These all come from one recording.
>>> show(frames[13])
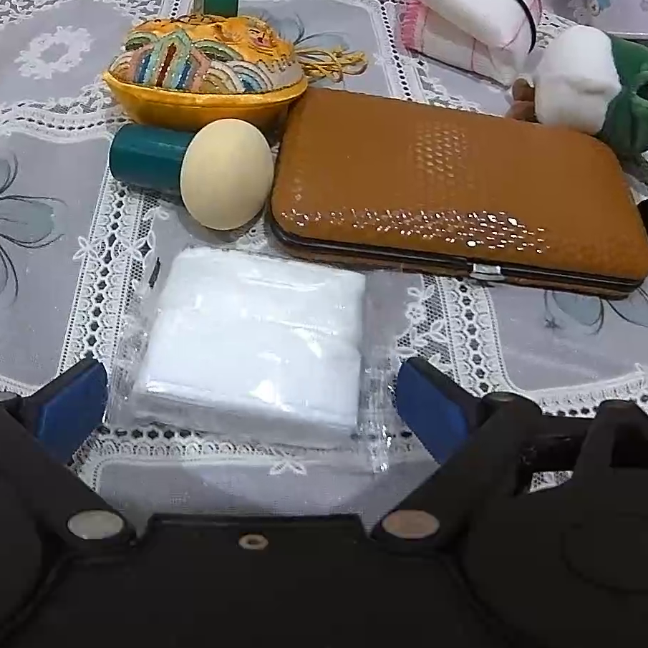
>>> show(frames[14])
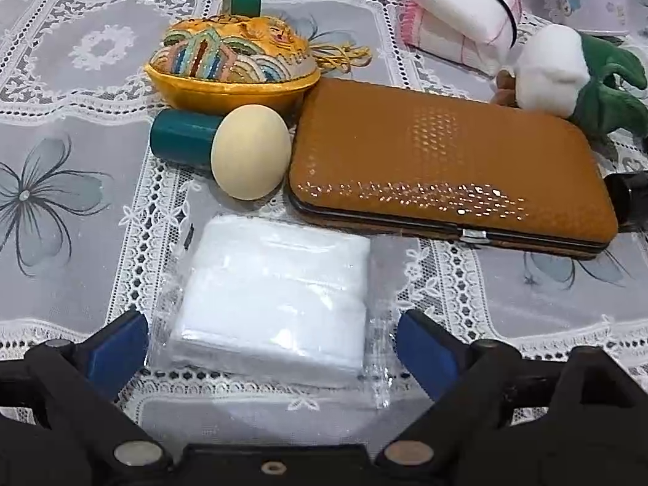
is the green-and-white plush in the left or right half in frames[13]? Right
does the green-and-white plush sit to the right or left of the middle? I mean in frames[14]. Right
